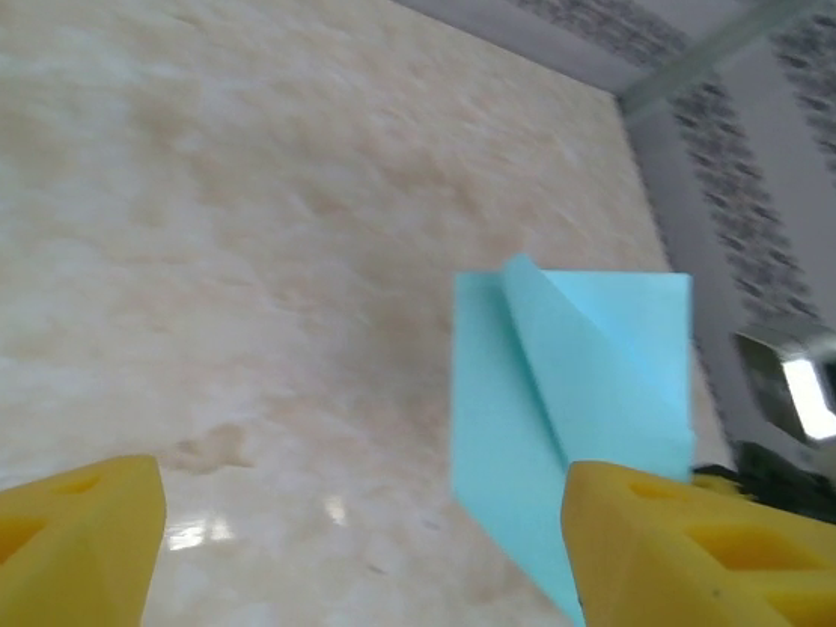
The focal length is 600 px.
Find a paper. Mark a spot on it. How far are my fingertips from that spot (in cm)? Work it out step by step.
Where the fingertips would meet: at (364, 486), depth ≈ 9.4 cm
Paper: at (571, 363), depth ≈ 22.5 cm
Ahead = object depth − fingertip depth = 22.5 − 9.4 = 13.1 cm
Right of the fingertips ≈ 8.0 cm
Down from the fingertips ≈ 0.1 cm
Total distance = √(ahead² + right² + down²) = √(13.1² + 8.0² + 0.1²) = 15.3 cm
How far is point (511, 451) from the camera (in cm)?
24.0
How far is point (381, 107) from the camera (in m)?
0.53
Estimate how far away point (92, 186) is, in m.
0.35
